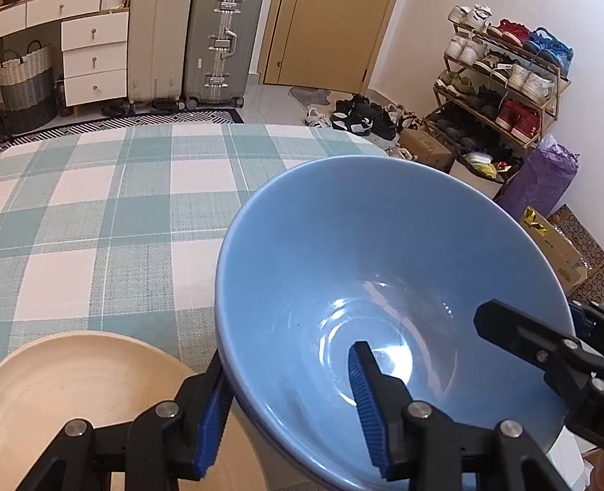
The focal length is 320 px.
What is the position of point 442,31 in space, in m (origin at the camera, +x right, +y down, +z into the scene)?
(1.242, -1.917, 2.098)

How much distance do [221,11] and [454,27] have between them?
1868 mm

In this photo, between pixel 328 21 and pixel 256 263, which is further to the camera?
pixel 328 21

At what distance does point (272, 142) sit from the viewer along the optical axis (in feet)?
1.693

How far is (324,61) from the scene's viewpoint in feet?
9.117

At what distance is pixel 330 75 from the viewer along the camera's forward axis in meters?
2.918

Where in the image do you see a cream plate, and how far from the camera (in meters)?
(45, 407), 0.148 meters

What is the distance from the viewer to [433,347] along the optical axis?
196 millimetres

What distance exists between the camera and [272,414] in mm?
86

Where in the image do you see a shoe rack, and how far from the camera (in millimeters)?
[503, 77], 1549 millimeters

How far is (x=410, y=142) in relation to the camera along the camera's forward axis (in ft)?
6.893

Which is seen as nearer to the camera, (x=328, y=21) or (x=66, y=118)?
(x=66, y=118)

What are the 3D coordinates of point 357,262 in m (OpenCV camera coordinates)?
(0.038, 0.011, 0.209)

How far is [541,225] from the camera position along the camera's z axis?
1.289m

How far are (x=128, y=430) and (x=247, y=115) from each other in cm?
232.7

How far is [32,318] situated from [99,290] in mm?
75

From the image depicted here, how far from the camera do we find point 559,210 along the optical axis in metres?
1.671

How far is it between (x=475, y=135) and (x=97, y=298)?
8.307 feet

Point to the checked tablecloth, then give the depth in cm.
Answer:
[60,222], 28.5 cm

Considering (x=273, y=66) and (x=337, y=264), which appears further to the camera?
(x=273, y=66)
